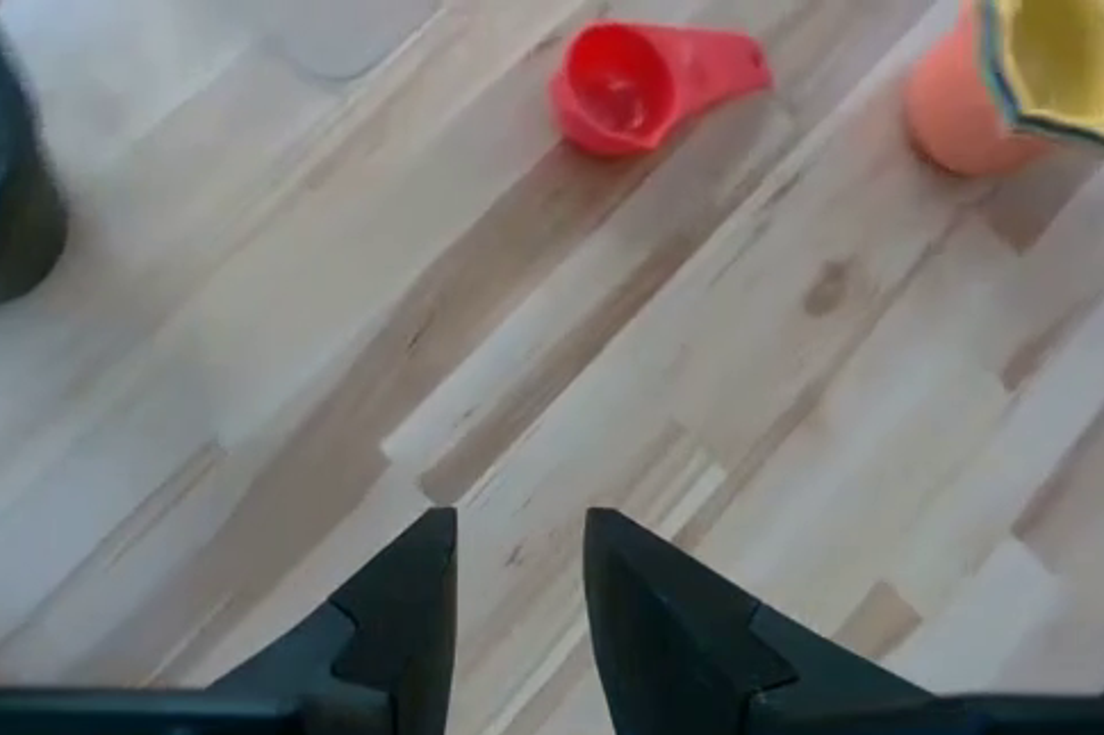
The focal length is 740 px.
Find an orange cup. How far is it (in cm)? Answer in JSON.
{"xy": [961, 133], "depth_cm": 37.5}
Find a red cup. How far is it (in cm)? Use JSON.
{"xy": [647, 76], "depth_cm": 36.2}
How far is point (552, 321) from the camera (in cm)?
36.1
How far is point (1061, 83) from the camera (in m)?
0.36
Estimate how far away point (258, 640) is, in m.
0.33
